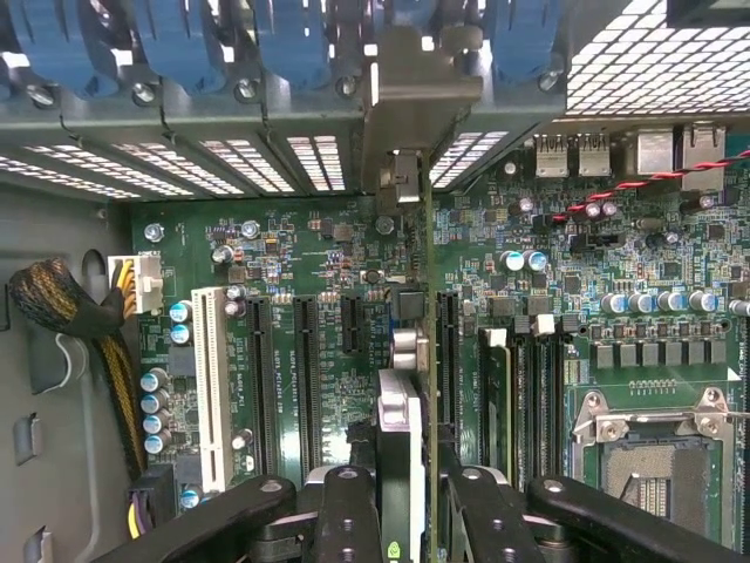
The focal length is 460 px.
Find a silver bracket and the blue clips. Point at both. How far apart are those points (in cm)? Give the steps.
Silver bracket: pixel (410, 88), depth ≈ 8.7 cm
Blue clips: pixel (292, 41), depth ≈ 8.0 cm
Difference across the image ≈ 2.2 cm
Depth difference = 8.7 − 8.0 = 0.7 cm
Total distance = √(difference across the image² + depth difference²) = √(2.2² + 0.7²) = 2.3 cm
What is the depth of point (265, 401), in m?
0.204
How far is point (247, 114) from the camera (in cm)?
9.3
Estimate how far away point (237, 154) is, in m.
0.121
